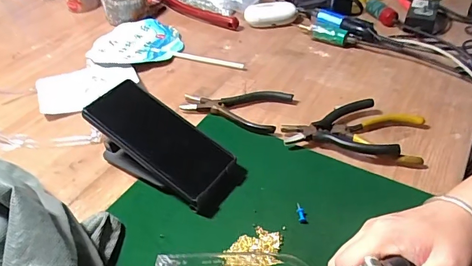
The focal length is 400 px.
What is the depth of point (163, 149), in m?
0.42
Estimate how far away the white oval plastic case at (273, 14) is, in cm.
72.2
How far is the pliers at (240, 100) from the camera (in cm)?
53.9
